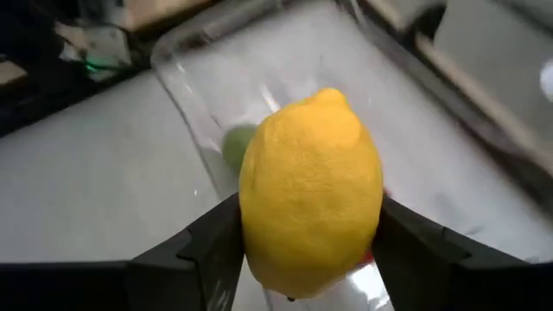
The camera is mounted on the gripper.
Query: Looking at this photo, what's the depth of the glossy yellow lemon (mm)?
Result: The distance between the lens and the glossy yellow lemon is 80 millimeters.
